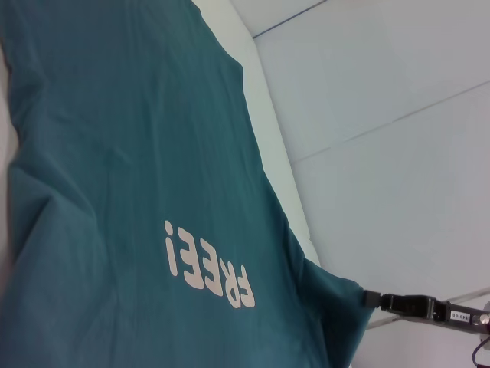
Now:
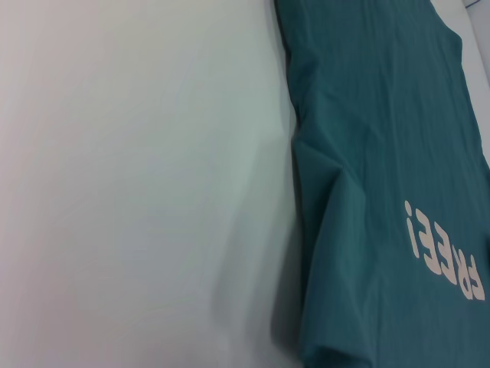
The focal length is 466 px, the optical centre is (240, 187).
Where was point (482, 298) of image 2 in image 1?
[252, 305]
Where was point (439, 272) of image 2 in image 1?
[201, 286]
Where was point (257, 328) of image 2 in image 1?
out of view
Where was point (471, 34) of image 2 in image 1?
[258, 63]
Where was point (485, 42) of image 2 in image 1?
[270, 72]
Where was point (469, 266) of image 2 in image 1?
[239, 276]
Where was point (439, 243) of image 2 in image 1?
[205, 258]
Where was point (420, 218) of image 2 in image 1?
[183, 236]
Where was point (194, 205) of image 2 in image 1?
out of view
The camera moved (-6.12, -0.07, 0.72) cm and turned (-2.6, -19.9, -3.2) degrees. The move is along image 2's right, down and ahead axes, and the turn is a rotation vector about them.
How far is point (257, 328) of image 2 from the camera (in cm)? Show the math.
Same point in image 1: out of view, so can't triangulate
Depth by eye: about 19.9 cm
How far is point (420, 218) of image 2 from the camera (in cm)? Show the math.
Same point in image 1: (183, 236)
Lens distortion: small
With the camera's turn undone = (183, 236) rotated by (2.6, 19.9, 3.2) degrees = (345, 216)
Disparity in x = 345 - 420 = -75 px
Pixels from centre = 345 - 240 = 105 px
Depth = (focal length * move right - pixels from centre * move ahead) / disparity = (466 * (-6.12) - 105 * 0.72) / (-75) = (-2851.92 - 75.6) / (-75) = -2927.52 / (-75) = 39.0 cm
